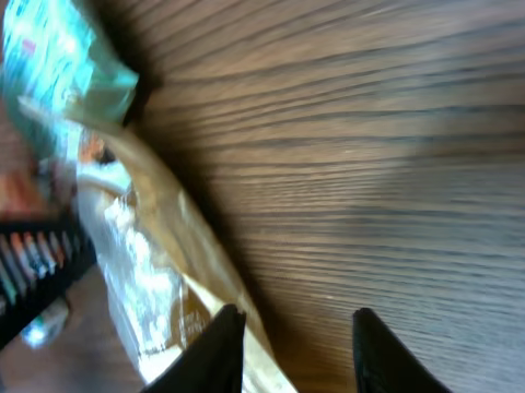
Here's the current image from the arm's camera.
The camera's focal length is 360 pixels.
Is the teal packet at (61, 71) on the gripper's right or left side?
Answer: Looks like left.
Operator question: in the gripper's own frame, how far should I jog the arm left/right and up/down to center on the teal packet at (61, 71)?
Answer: The gripper should go 4.4 inches left and 2.2 inches up.
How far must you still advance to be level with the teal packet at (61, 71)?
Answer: The teal packet at (61, 71): 3.7 inches.
